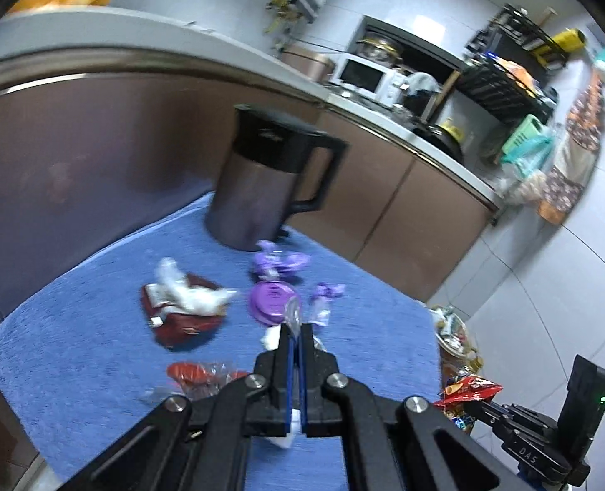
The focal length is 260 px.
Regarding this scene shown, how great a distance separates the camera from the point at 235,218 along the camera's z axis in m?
0.428

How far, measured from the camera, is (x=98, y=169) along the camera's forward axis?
0.249 metres

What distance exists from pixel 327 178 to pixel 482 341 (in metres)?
0.920

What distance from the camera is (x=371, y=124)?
97.2cm

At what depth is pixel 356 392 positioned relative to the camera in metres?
0.071

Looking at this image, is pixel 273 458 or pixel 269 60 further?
pixel 269 60

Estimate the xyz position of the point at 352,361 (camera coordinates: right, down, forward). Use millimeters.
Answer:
(75, 171, 347)

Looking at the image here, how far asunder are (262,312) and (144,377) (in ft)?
0.594

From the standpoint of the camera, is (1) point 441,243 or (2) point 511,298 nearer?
(2) point 511,298

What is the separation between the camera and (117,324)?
24.2 centimetres

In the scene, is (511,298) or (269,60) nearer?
(269,60)

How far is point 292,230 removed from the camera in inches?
23.04

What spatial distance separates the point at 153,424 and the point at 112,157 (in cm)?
34.8

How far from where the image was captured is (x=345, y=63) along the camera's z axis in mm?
1298

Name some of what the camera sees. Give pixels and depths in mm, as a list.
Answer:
- dark red packet (183, 324): 259 mm

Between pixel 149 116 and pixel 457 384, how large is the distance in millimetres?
503

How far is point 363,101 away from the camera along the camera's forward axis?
3.442ft

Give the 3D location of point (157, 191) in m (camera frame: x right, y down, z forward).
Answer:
(-0.255, -0.101, 0.397)
